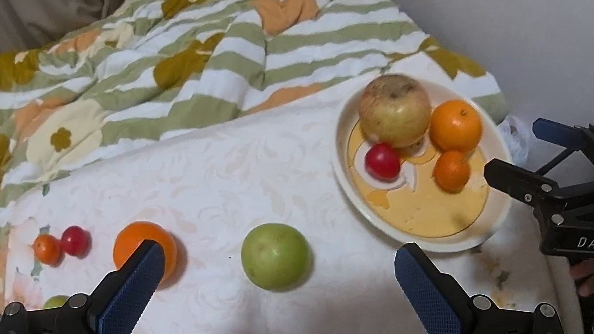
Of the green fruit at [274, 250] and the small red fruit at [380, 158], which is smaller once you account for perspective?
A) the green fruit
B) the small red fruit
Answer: B
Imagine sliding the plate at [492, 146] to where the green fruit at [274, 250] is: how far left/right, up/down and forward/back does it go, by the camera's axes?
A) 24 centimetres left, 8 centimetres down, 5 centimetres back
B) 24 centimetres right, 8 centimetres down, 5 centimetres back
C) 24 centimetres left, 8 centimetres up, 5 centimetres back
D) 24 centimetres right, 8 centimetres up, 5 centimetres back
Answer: A
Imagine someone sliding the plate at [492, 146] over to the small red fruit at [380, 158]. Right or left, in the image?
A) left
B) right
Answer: A
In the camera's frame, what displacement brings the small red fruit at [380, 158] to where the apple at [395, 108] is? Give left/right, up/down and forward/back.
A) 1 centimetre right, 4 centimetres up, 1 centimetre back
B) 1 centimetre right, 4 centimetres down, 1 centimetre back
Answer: A
